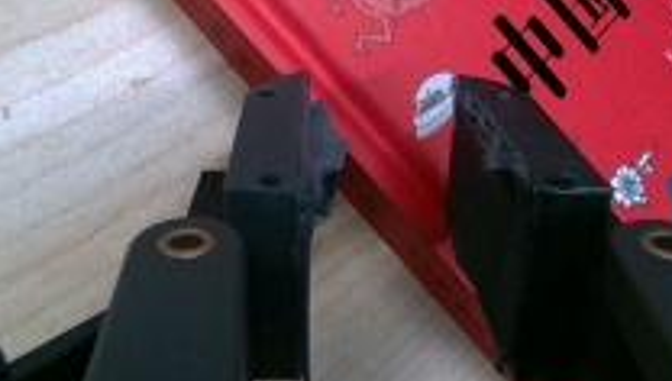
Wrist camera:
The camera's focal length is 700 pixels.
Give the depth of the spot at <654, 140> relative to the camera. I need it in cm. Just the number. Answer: 11.8
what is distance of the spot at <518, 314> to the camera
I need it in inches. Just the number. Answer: 2.9
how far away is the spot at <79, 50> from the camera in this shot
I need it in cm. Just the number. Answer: 10.4
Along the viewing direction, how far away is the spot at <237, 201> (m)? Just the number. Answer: 0.067
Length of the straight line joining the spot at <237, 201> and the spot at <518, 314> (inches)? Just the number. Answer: 1.2
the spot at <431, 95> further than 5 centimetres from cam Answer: Yes
